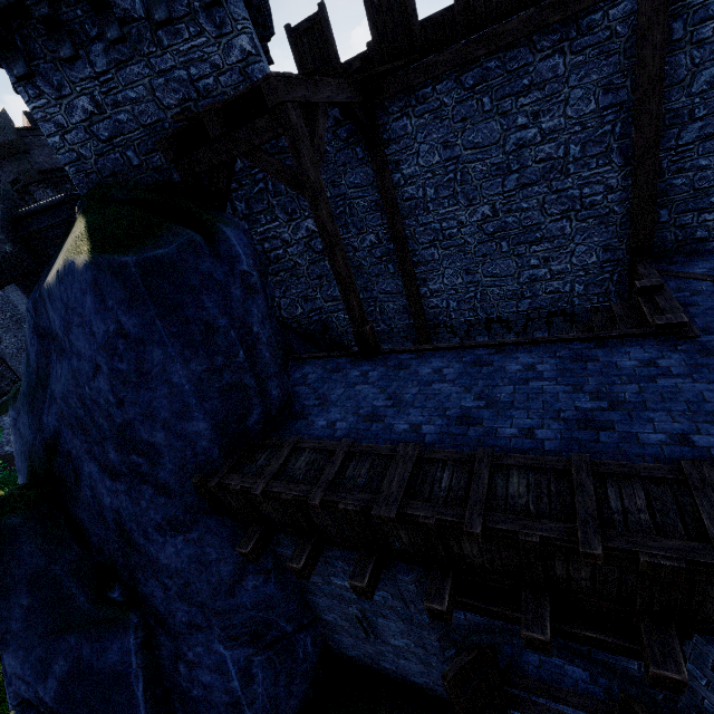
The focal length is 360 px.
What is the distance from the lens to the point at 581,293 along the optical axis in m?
8.59

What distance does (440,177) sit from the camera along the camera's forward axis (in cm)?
843

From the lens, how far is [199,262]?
6.07 metres

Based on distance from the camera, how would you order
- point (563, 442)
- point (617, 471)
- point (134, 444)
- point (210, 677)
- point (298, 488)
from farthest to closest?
point (210, 677) > point (134, 444) > point (298, 488) > point (563, 442) > point (617, 471)

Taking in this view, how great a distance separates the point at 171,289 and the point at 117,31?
18.0ft

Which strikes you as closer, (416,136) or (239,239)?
(239,239)

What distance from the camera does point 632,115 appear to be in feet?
21.8

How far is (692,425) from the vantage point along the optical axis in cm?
394

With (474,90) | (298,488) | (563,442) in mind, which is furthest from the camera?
(474,90)

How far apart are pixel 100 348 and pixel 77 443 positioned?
235 cm

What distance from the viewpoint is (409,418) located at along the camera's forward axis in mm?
5531

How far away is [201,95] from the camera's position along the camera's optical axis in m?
7.58

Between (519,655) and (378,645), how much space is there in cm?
260

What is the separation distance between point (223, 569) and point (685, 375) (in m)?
7.69

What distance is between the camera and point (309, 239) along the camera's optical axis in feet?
29.7

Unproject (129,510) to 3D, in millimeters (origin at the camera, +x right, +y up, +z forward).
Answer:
(-4111, -2778, 6465)

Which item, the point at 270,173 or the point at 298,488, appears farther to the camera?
the point at 270,173

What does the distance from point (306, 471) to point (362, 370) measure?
264 cm

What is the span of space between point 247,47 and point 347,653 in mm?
13025

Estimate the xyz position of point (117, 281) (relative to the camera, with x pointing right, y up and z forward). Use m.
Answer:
(-3.86, 1.22, 5.77)

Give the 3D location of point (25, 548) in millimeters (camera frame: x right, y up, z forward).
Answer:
(-6381, -3678, 6863)

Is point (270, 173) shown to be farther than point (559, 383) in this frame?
Yes

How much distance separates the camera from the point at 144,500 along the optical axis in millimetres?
6309
